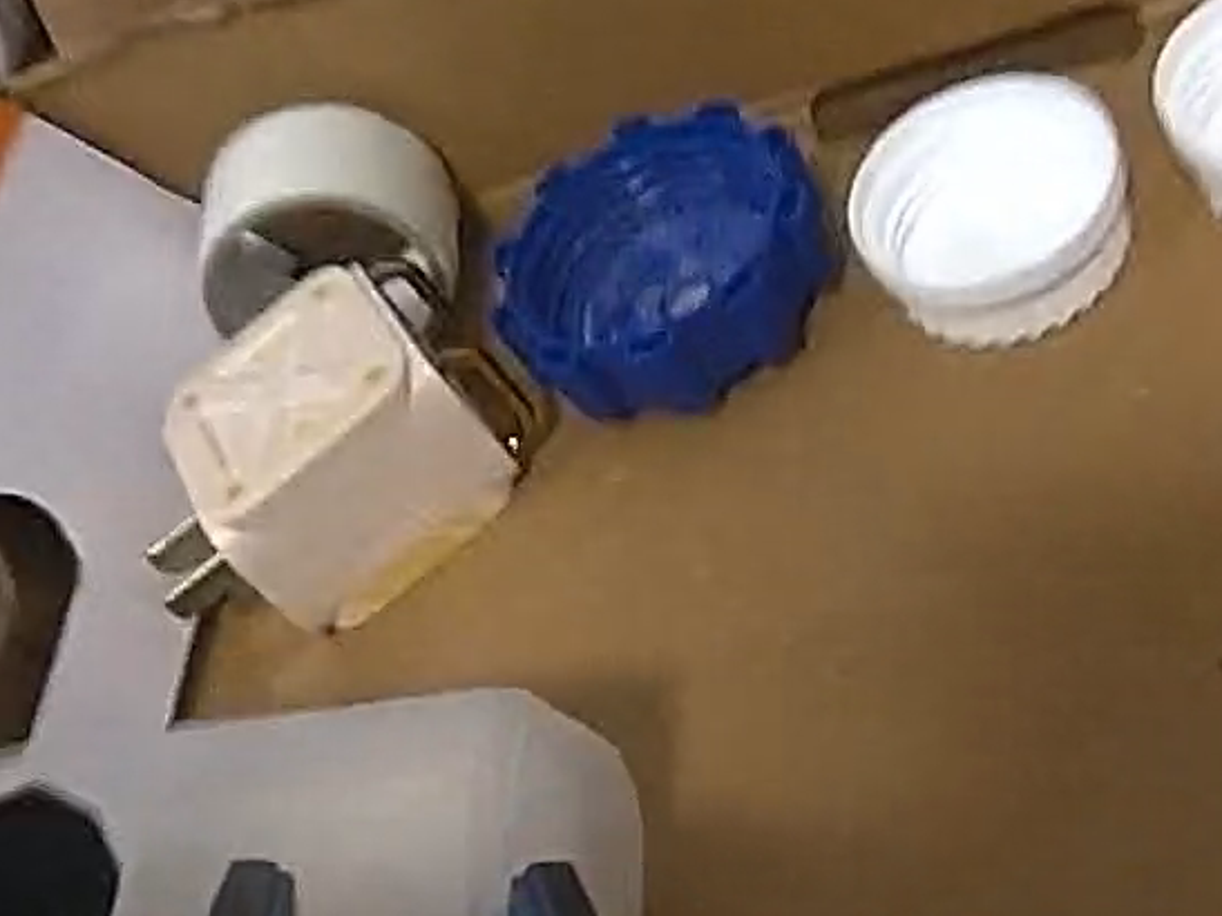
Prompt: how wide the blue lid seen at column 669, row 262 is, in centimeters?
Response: 5.2cm

